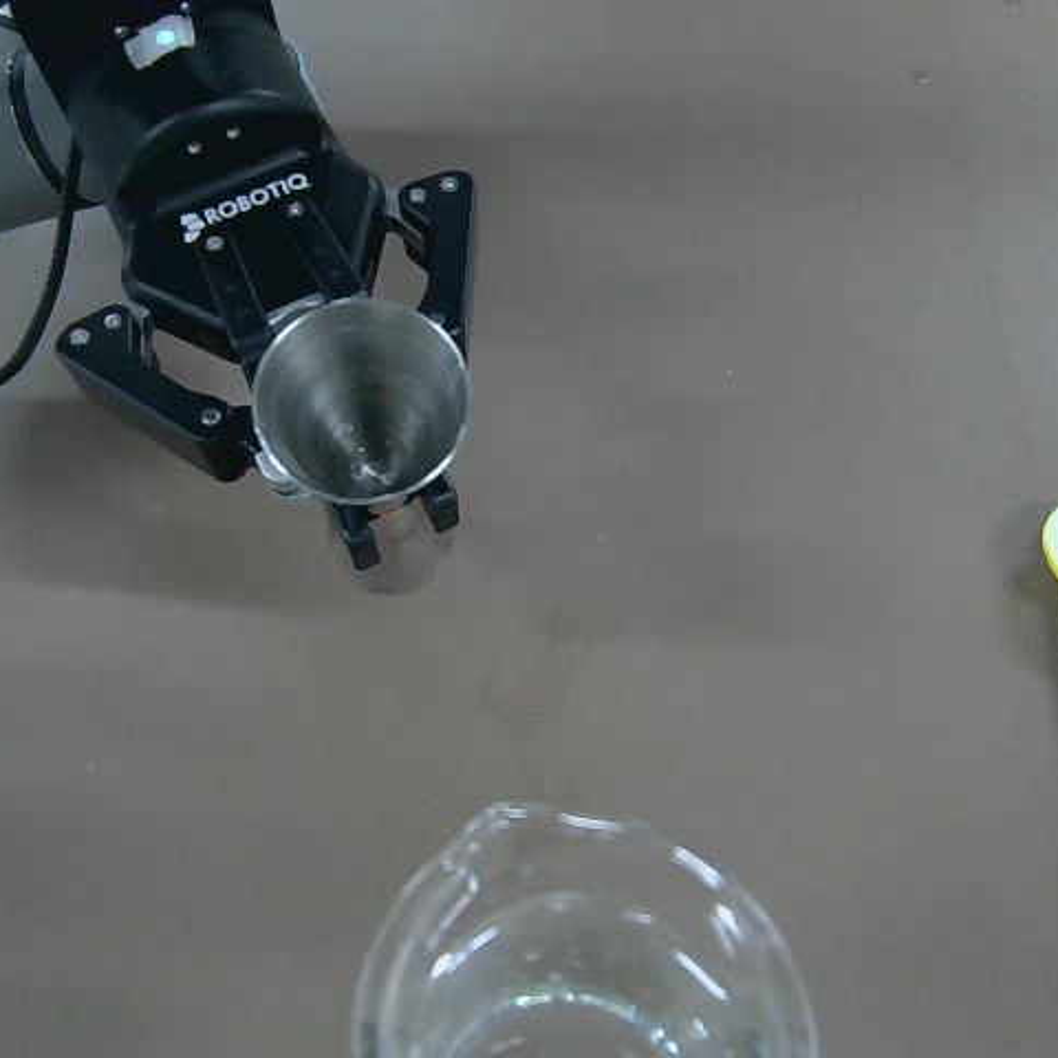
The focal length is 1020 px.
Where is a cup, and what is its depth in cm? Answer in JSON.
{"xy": [558, 935], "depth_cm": 37.9}
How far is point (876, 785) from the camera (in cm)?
40.5
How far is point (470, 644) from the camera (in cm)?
45.2
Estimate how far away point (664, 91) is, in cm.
66.1
